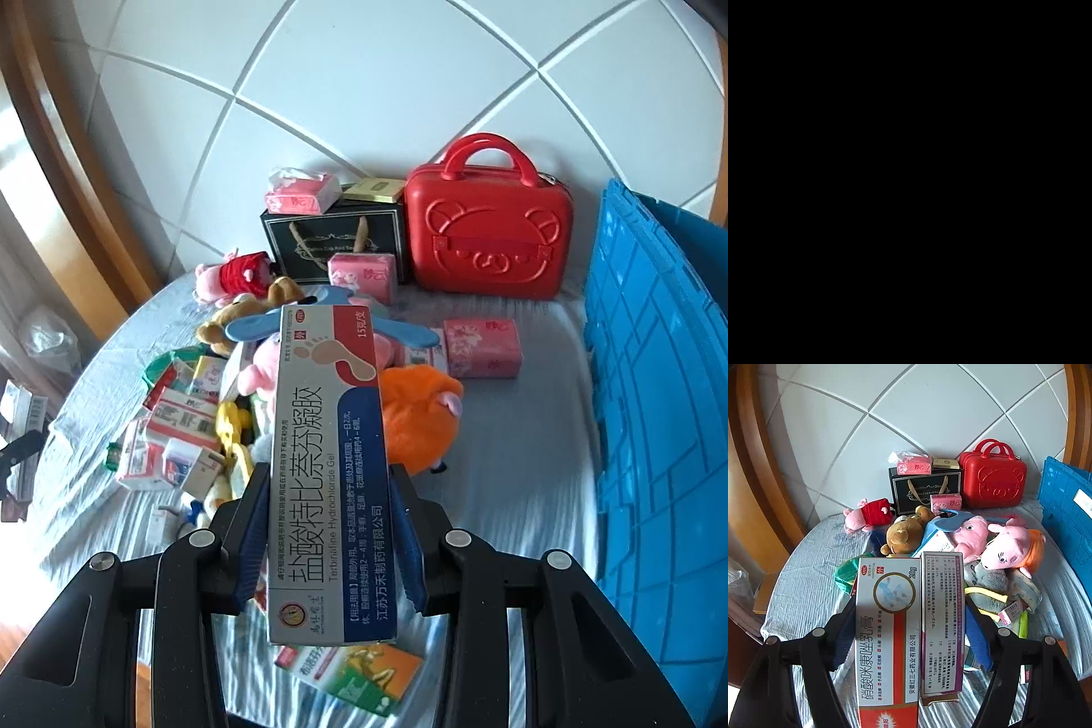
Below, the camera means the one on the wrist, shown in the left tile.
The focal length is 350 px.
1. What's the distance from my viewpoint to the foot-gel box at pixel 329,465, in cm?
11.1
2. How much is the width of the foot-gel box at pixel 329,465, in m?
0.038
